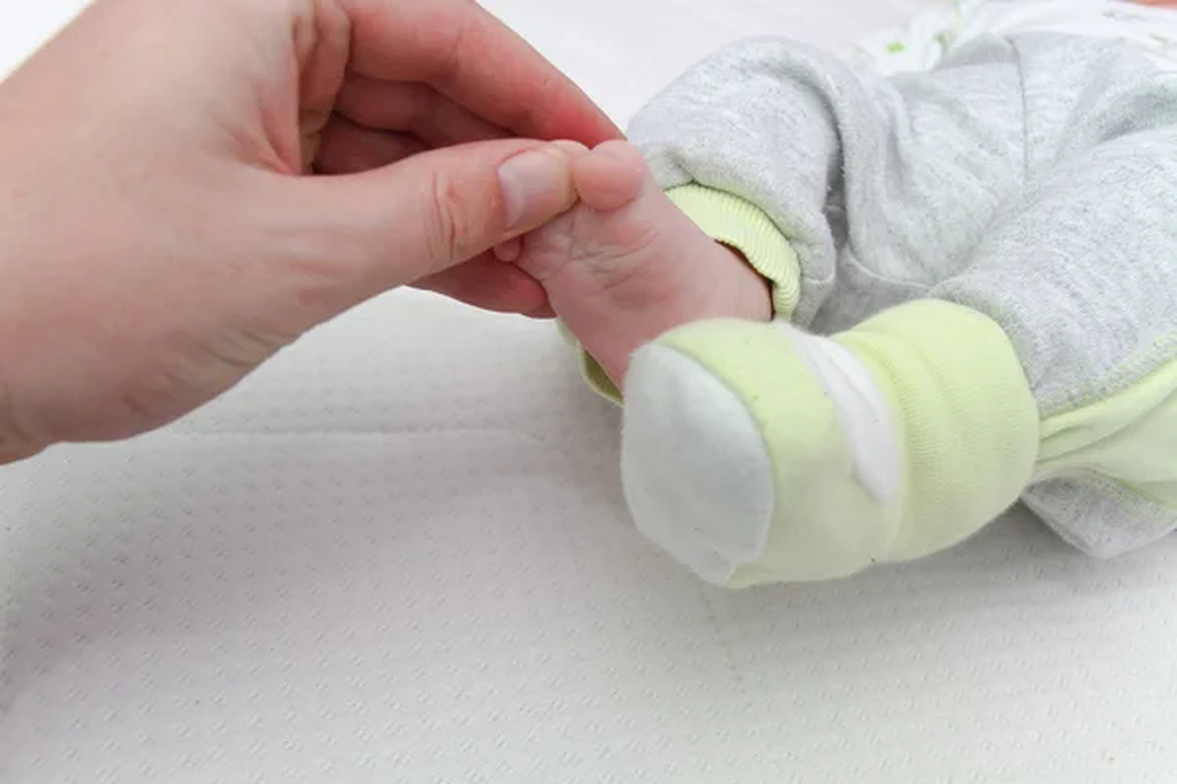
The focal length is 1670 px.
Tell me how long the white sock toe is, end to end. Use centimetres. Round it. My estimate is 5 cm.
So how far away from us is the white sock toe in this picture (centimetres)? Round it. The depth is 33 cm.
